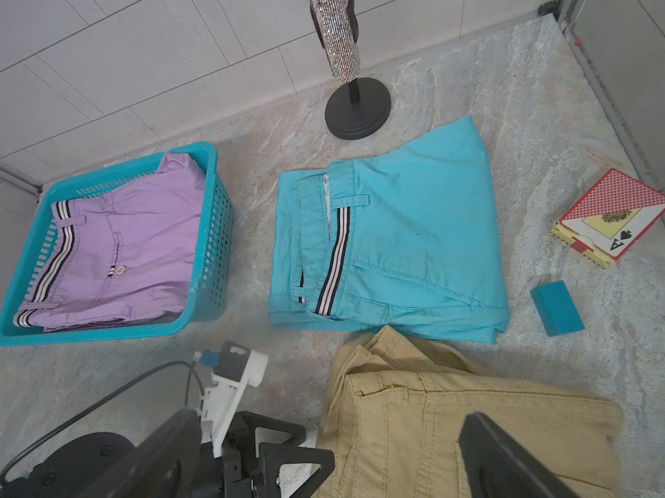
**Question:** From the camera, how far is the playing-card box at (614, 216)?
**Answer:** Close to 12.5 inches.

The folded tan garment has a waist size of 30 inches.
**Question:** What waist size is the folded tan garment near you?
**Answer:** The tan garment has a waist size of 30 inches.

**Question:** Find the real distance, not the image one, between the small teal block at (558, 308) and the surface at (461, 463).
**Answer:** About 7.3 inches.

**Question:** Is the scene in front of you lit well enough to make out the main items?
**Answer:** Yes, the light is a little muted but the main items are clear.

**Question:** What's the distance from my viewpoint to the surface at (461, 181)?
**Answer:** 13.8 inches from the camera.

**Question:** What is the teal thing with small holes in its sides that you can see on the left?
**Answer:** It is a plastic basket.

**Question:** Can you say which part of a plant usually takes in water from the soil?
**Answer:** The roots usually take in water from the soil.

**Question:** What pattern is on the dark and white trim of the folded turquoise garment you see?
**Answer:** Lengthwise stripes

